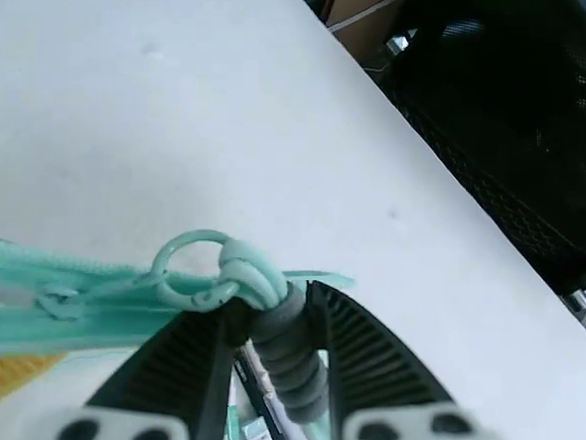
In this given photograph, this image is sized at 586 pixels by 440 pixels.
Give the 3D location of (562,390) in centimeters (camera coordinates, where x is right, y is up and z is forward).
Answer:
(26.3, -16.7, 43.5)

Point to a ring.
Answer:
[194,270]

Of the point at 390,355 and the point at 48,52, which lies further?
the point at 48,52

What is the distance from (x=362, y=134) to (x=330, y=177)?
0.072 meters

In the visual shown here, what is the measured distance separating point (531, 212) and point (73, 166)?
2.027 feet

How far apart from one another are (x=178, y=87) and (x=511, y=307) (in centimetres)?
38.8

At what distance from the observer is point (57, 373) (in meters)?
0.289

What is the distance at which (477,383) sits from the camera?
1.317ft

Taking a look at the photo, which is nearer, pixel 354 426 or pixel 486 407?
pixel 354 426

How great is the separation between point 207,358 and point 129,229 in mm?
264

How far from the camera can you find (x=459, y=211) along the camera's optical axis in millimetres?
480

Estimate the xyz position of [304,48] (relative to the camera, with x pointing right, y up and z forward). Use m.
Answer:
(0.013, 0.188, 0.490)

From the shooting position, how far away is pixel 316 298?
5.04 inches

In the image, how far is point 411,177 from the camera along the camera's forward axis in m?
0.472

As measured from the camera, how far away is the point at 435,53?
23.70 inches

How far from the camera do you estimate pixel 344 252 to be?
0.403 m

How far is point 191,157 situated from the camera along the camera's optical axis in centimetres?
38.4

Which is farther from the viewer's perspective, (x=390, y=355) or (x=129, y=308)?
(x=129, y=308)
